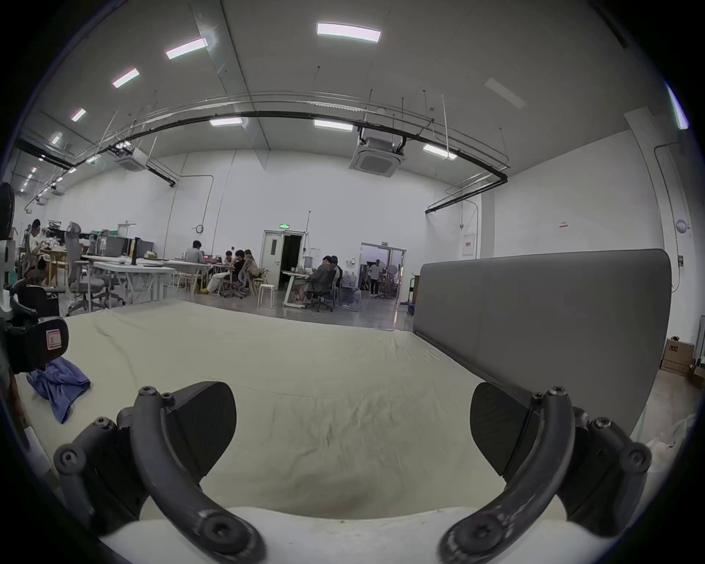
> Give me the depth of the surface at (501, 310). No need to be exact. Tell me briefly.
Somewhere near 0.7 m.
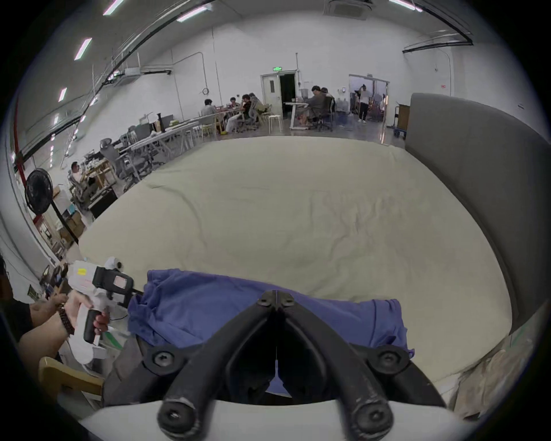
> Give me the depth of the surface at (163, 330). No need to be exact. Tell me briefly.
Somewhere near 0.2 m.
